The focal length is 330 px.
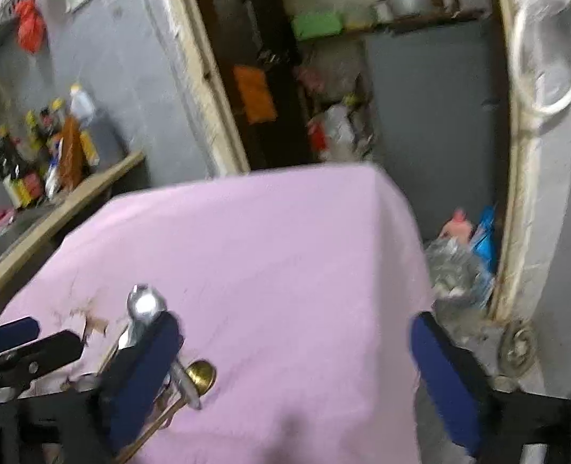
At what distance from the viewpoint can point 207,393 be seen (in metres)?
0.186

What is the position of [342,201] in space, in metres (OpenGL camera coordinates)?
(0.059, 0.032, -0.337)

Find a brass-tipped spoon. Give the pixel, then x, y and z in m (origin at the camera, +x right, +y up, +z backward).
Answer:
[198, 374], at (-0.057, -0.093, -0.195)

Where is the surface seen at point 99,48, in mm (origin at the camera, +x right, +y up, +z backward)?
(-489, 475, -654)

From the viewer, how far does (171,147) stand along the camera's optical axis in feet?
2.590

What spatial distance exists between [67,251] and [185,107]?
1.508 feet

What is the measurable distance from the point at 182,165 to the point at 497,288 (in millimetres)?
966

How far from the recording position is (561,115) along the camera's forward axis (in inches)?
18.51

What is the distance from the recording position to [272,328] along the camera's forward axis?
0.726 feet

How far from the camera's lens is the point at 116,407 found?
2.52 inches

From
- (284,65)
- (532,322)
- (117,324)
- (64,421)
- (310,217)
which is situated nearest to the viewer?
(64,421)

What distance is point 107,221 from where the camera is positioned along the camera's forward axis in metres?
0.460

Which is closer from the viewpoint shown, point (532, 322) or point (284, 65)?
point (532, 322)

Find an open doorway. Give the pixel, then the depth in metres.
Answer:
(343, 27), 1.506 metres

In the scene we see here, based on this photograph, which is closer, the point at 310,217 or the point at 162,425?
the point at 162,425

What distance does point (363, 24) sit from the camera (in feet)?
4.937

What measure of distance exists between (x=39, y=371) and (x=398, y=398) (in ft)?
0.696

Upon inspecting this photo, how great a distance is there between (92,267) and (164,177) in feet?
1.789

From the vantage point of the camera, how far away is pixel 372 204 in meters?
0.321

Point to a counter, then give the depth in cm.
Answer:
(76, 199), 63.9 cm
